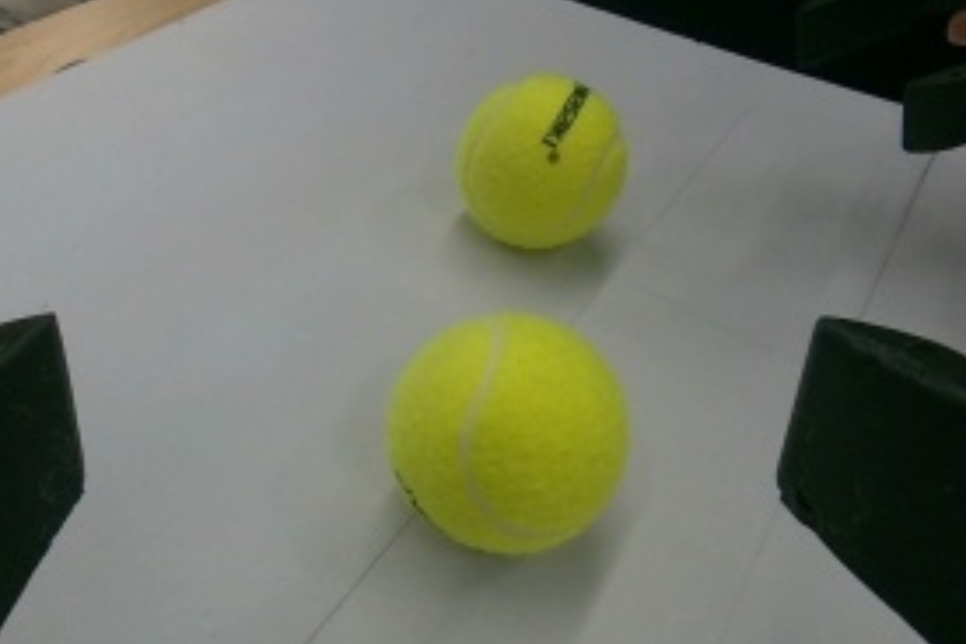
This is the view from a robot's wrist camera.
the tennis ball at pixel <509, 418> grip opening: 62 millimeters
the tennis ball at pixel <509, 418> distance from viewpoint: 183 millimeters
